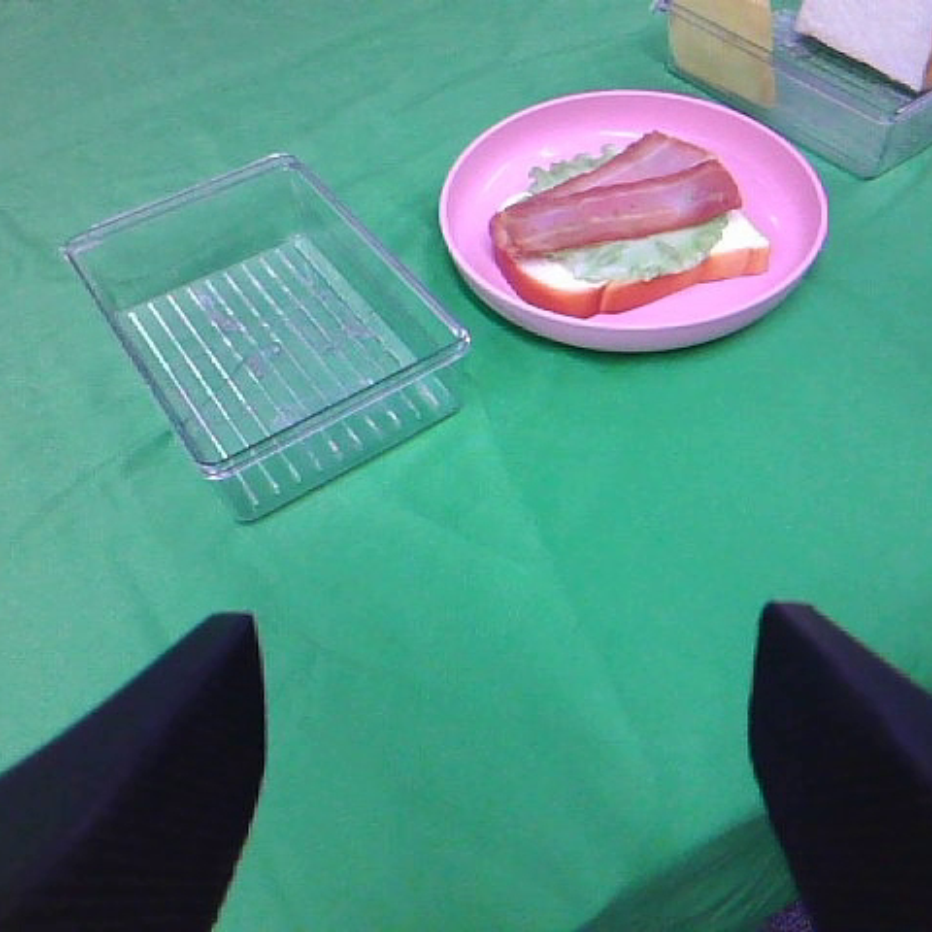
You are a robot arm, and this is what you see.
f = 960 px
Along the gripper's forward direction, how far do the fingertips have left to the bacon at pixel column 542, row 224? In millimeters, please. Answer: roughly 419 mm
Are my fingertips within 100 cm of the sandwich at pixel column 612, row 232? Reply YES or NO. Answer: YES
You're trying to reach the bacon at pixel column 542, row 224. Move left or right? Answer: right
